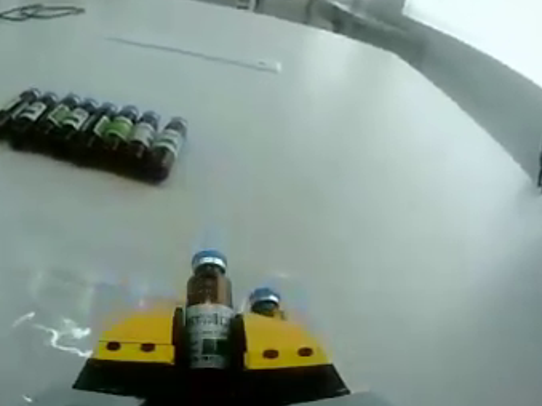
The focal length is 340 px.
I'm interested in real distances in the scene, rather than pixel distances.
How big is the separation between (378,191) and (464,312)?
131mm

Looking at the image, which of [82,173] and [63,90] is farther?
[63,90]

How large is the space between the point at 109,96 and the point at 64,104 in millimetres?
67

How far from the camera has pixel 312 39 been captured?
2.501 feet

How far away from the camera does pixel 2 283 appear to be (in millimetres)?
122

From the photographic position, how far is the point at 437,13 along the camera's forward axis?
5.315 ft

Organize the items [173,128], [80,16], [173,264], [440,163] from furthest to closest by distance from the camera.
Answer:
1. [80,16]
2. [440,163]
3. [173,128]
4. [173,264]

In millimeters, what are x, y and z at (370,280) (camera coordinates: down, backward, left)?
(49, -201, -62)

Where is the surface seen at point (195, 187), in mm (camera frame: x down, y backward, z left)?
(-10, -224, 50)

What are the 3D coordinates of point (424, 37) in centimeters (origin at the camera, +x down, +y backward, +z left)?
(-92.1, -168.0, -95.3)

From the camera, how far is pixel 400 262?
220 mm

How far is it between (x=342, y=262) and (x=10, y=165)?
23.1 centimetres

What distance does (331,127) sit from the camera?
363 millimetres

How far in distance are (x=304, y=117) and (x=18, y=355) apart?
1.114 feet

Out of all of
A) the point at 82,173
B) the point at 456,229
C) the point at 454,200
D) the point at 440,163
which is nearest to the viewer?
the point at 82,173

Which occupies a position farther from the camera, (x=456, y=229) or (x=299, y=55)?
(x=299, y=55)

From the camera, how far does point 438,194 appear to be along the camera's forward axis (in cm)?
31.0

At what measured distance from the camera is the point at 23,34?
1.215 feet

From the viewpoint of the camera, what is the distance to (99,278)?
14.9 cm

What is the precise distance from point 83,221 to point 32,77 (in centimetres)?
23.3

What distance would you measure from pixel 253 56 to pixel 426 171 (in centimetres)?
32.5

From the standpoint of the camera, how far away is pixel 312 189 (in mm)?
260

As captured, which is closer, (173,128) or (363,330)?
(363,330)
